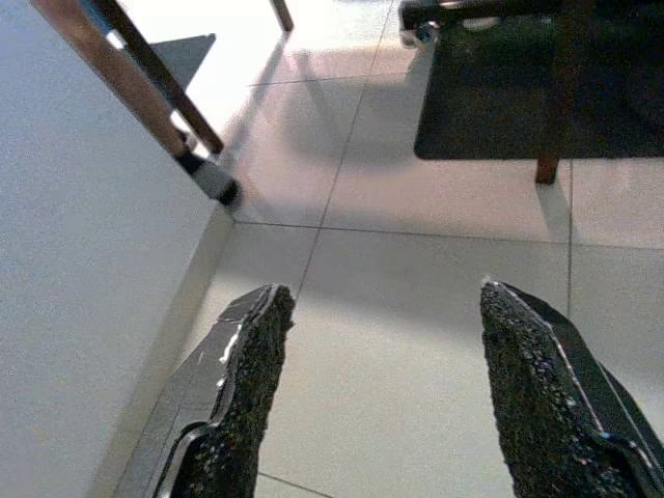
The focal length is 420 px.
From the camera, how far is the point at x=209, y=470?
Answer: The point at x=209, y=470 sits about 2.5 inches away.
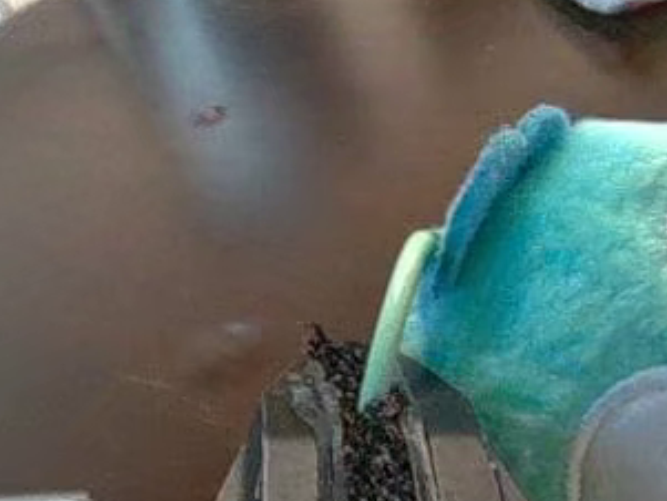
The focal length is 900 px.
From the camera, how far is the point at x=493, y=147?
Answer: The point at x=493, y=147 sits about 4.5 inches away.
